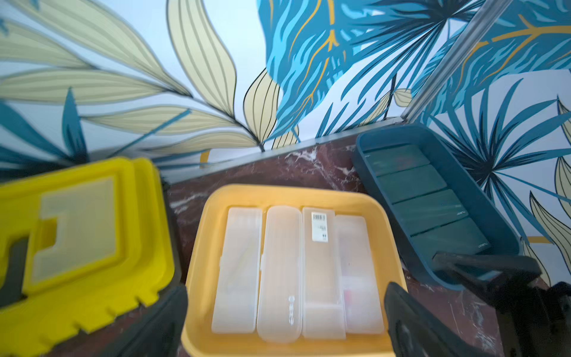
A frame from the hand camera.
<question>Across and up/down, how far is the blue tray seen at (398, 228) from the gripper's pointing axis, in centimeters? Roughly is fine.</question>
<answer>22 cm right and 17 cm down</answer>
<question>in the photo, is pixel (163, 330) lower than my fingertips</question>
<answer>yes</answer>
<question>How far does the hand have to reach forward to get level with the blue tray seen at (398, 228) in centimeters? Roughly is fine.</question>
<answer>25 cm</answer>
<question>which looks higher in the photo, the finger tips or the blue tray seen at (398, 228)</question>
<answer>the blue tray seen at (398, 228)</answer>
